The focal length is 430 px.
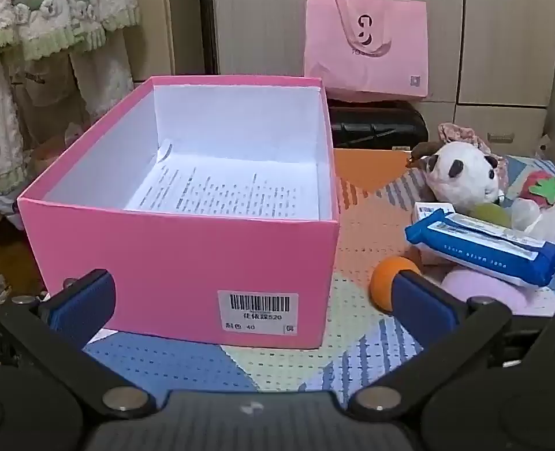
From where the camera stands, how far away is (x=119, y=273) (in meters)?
0.27

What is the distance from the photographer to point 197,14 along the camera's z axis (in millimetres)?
1318

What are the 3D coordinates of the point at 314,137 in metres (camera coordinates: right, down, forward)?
(0.044, -0.104, 0.501)

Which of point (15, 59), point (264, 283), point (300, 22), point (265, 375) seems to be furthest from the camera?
point (300, 22)

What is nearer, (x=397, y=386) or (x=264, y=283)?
(x=397, y=386)

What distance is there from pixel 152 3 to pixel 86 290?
1.29m

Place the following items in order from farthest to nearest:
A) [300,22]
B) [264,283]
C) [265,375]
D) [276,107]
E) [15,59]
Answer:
[300,22] → [15,59] → [276,107] → [265,375] → [264,283]

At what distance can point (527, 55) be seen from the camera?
1.08 meters

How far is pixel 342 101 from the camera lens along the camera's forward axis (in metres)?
1.09

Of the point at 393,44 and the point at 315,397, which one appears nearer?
the point at 315,397

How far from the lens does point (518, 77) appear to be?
1125 millimetres

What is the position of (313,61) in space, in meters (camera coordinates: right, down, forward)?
(0.092, -0.403, 1.011)

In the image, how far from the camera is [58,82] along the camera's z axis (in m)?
1.26

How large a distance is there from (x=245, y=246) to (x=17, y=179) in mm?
932

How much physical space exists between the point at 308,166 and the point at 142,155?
19.8cm

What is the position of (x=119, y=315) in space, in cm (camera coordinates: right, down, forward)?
(-11.2, 6.7, 29.3)

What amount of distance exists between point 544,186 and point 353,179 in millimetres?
227

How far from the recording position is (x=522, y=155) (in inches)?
50.14

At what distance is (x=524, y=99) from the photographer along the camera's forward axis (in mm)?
1163

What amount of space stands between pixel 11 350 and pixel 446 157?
41.4 centimetres

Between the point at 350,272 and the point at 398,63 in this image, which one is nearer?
the point at 350,272

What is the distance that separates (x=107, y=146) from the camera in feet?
1.25

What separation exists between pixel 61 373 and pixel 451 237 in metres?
0.30
